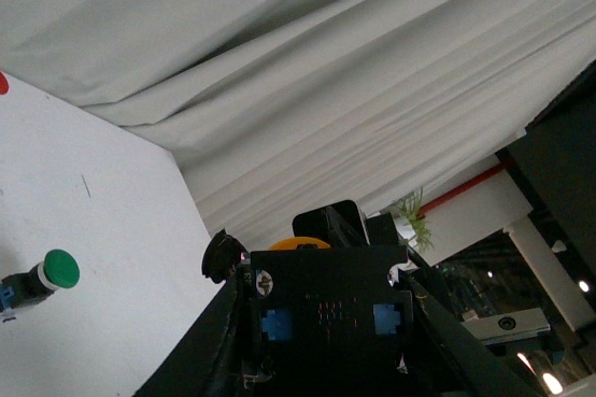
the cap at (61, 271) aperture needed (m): 0.03
